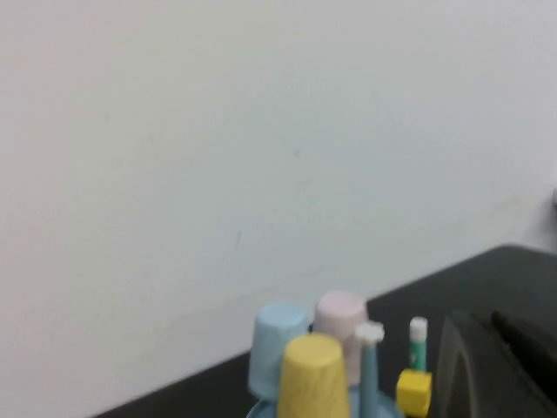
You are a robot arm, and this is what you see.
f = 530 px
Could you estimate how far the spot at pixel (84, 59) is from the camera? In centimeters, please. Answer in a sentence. The spot at pixel (84, 59) lies at roughly 56.5 cm from the camera.
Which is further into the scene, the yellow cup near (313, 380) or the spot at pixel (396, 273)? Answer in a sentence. Between the yellow cup near (313, 380) and the spot at pixel (396, 273), the object deeper in the scene is the spot at pixel (396, 273).
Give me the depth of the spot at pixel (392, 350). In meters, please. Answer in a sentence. Relative to the camera, the spot at pixel (392, 350) sits at a depth of 0.756 m.
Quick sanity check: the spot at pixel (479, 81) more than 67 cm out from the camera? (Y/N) Y
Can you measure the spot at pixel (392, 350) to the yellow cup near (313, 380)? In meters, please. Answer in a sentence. The actual distance between the spot at pixel (392, 350) and the yellow cup near (313, 380) is close to 0.342 m.
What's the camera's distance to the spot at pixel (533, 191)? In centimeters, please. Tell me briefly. The spot at pixel (533, 191) sits 119.6 cm from the camera.
